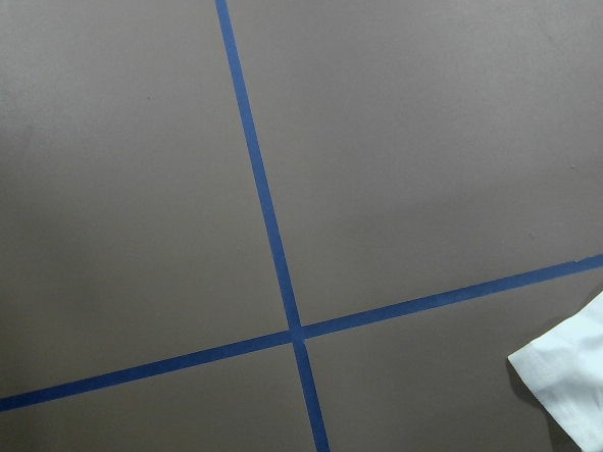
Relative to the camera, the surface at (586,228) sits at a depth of 391 mm.
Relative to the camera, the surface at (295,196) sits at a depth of 402 mm.
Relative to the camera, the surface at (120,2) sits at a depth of 443 mm.
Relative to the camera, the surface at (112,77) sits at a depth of 428 mm.
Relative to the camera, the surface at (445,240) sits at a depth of 391 mm.
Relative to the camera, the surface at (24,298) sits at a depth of 389 mm.
